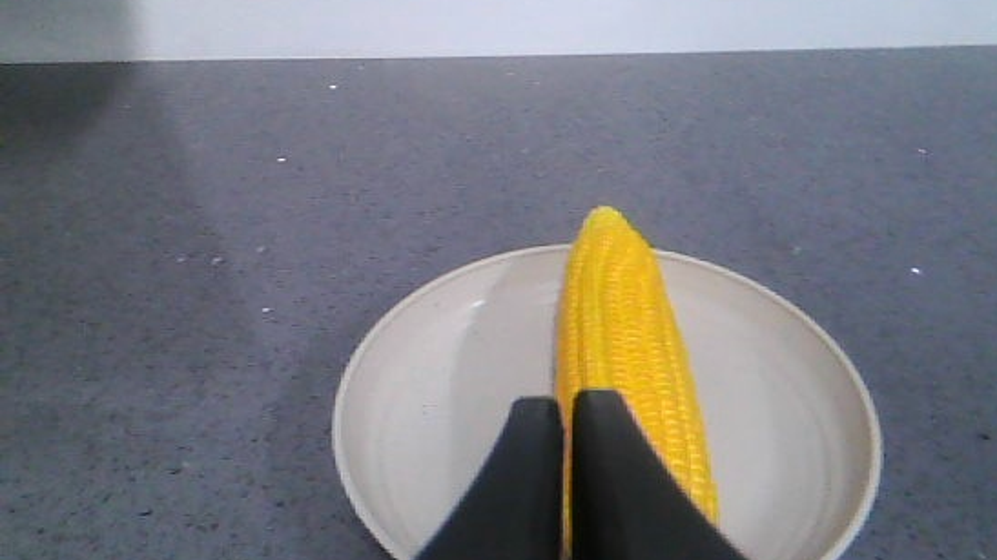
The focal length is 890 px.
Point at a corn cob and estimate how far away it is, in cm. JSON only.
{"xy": [622, 345], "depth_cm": 33.0}
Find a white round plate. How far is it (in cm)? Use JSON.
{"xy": [431, 383], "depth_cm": 35.6}
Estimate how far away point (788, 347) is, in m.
0.37
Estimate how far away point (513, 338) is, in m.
0.38
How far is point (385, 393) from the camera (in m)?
0.35
